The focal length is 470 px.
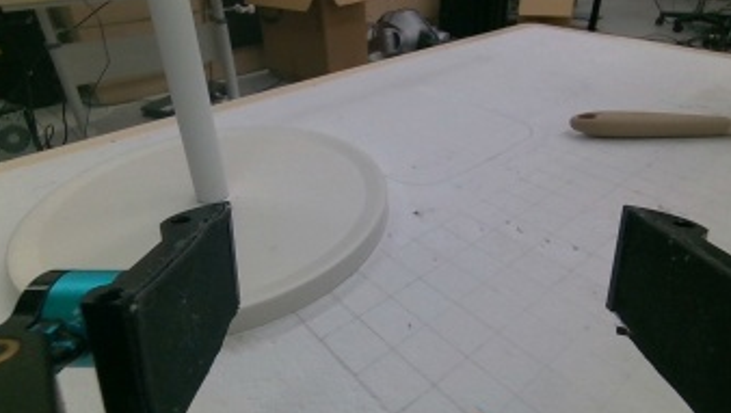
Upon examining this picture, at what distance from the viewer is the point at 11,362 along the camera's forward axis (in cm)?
5.8

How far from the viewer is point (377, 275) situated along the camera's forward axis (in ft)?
0.770

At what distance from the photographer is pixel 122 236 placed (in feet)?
0.828

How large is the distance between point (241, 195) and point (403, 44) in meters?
2.381

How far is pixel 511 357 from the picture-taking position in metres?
0.188

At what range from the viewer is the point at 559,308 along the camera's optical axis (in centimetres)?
21.0

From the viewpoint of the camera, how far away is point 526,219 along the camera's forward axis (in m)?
0.270

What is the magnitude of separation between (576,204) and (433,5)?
3290 millimetres

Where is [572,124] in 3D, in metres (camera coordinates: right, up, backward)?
(0.159, 0.063, -0.357)

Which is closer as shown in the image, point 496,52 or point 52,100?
point 496,52

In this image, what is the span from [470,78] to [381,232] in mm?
287

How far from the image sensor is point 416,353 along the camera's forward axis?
0.192 m

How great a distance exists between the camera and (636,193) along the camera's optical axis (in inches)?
11.37

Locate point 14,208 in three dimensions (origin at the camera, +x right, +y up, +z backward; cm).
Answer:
(-22.6, -0.1, -30.5)

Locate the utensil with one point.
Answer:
(665, 126)

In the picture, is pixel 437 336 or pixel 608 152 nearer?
pixel 437 336

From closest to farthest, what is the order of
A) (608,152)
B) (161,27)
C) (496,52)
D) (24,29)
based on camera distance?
(161,27), (608,152), (496,52), (24,29)

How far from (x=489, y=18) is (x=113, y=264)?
144.4 centimetres
